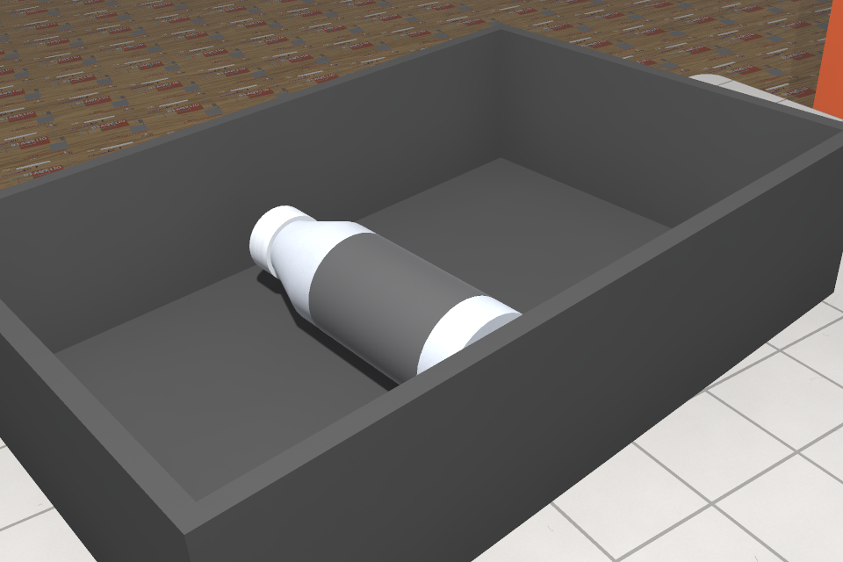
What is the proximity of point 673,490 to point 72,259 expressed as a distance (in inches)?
9.58

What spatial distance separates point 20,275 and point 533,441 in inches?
8.24

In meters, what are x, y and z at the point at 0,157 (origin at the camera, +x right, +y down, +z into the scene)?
(-1.015, -0.297, 2.333)

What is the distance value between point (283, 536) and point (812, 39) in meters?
2.916

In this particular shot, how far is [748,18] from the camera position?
2982mm

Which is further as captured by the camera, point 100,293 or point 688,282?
point 100,293

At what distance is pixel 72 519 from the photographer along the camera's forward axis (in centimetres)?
30.8

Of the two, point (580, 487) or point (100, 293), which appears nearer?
point (580, 487)

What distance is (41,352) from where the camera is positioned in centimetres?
27.2

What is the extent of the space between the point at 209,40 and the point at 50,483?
287.7cm

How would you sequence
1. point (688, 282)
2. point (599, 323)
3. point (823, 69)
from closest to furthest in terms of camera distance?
1. point (599, 323)
2. point (688, 282)
3. point (823, 69)

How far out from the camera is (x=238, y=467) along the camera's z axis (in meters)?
0.333

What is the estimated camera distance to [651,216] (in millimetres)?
467

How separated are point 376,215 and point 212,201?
0.094 m

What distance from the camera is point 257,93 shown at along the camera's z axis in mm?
2620

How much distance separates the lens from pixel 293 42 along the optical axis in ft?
9.744

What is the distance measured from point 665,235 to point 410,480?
0.388ft

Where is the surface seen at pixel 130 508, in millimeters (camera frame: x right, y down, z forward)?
(-72, 57, 241)

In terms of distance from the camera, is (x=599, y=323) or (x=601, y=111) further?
(x=601, y=111)

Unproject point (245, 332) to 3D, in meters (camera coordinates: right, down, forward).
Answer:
(-0.073, 0.021, 0.402)

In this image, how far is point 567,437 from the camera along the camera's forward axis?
30.8 cm

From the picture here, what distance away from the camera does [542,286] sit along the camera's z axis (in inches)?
16.60

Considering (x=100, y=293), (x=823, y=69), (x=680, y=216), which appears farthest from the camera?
(x=823, y=69)
